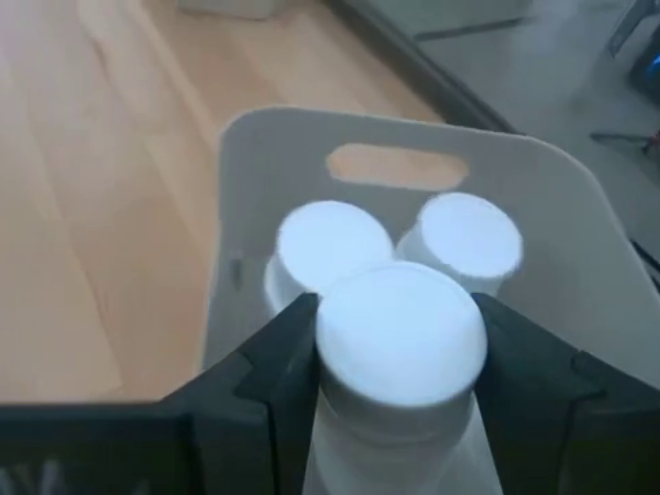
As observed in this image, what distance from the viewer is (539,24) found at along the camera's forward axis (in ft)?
9.002

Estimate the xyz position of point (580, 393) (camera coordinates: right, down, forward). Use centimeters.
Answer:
(3.5, 2.0, 6.0)

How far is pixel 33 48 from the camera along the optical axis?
0.287 meters

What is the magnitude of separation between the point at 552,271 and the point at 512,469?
118mm

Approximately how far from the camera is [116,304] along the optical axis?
7.55 inches

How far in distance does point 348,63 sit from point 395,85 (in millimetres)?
40

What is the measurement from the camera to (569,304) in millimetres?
166

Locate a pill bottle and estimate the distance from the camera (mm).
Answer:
(399, 337), 92 mm

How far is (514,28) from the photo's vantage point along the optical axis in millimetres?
2633

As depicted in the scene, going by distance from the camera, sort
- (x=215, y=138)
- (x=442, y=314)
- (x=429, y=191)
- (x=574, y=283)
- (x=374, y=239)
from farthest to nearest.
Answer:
(x=215, y=138)
(x=429, y=191)
(x=574, y=283)
(x=374, y=239)
(x=442, y=314)

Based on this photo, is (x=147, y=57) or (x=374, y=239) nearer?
(x=374, y=239)

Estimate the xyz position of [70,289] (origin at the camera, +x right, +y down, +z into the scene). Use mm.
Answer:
(-110, 18, 193)

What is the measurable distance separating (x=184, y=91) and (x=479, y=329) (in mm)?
259

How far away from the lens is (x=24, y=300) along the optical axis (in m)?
0.187

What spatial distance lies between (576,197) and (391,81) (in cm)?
20.4

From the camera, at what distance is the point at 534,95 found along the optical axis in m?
2.185

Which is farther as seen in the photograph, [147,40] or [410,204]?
[147,40]

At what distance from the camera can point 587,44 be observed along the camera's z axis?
2.681 m
